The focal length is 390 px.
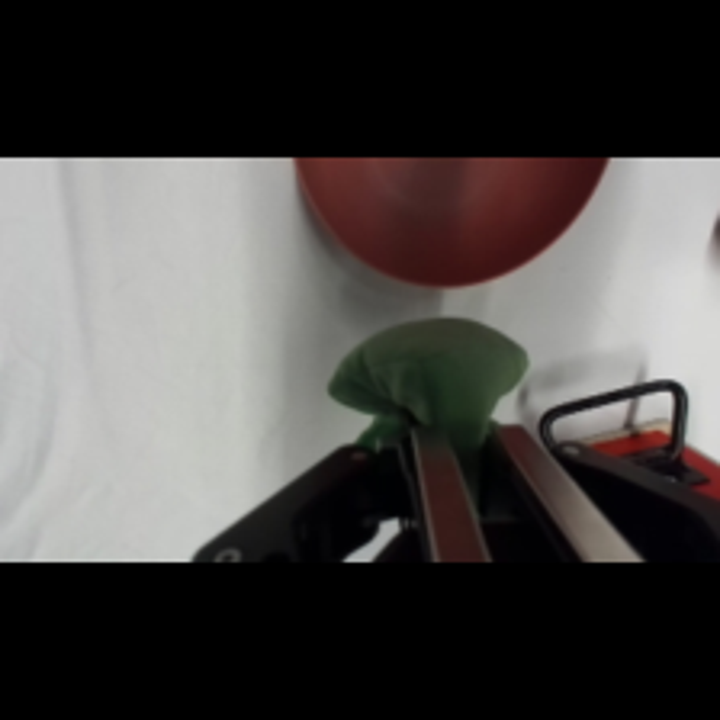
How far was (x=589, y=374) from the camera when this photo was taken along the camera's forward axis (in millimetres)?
316

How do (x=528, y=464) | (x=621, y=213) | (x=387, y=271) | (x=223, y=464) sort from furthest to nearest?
1. (x=223, y=464)
2. (x=621, y=213)
3. (x=387, y=271)
4. (x=528, y=464)

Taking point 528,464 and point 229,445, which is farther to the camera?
point 229,445

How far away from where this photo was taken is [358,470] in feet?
0.338

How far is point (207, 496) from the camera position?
33.5 cm

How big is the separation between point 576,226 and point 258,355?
0.831 ft

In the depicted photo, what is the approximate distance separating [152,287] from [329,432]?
0.565 feet

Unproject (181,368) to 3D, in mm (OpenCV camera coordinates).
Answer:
(-139, 2, 300)

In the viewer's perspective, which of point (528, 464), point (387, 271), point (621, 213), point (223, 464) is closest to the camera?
point (528, 464)

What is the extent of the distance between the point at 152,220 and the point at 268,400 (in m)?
0.152

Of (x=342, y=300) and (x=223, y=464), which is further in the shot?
(x=223, y=464)

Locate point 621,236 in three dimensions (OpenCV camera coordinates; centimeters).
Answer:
(19.1, -9.4, 28.4)

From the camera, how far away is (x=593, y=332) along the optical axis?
12.01 inches

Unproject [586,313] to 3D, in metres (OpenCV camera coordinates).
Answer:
(0.174, -0.040, 0.300)

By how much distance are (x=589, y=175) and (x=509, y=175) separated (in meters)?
0.050

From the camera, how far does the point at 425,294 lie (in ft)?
0.955

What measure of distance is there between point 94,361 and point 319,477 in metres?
0.275

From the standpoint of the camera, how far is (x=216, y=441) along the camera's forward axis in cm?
32.0

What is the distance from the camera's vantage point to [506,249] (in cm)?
24.0

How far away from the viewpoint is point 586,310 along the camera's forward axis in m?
0.300

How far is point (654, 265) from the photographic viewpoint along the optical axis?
292 millimetres

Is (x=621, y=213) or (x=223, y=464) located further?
(x=223, y=464)

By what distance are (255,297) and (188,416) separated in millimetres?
113
